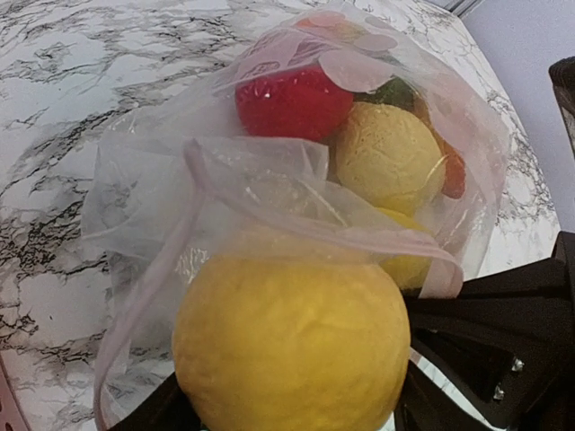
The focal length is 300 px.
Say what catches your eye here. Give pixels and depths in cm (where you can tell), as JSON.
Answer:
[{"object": "zip strip", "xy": [377, 241]}, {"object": "pitted yellow fruit", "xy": [292, 346], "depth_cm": 6.0}, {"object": "red fruit", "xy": [292, 99]}]

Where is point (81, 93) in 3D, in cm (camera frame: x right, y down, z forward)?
(-14.6, -8.8, 16.1)

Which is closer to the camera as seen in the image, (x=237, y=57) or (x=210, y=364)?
(x=210, y=364)

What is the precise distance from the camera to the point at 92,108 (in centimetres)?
16.3

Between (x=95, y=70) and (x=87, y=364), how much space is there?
194mm

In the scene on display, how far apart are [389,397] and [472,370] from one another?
0.064 meters

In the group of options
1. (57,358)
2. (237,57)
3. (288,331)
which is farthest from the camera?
(237,57)

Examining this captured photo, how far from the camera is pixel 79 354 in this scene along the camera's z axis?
0.418 ft

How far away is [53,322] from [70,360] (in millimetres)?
23

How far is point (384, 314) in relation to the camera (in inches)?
2.81

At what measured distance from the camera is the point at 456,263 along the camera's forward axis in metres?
0.104

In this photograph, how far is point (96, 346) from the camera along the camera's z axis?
0.436ft

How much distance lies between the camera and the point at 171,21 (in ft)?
0.664

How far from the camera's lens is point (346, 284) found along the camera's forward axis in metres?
0.071

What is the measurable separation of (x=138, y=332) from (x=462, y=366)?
0.161 meters

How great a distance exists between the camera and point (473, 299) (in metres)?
0.102

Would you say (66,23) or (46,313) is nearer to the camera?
(46,313)

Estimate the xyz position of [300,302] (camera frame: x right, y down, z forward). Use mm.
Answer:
(2, 18, 65)
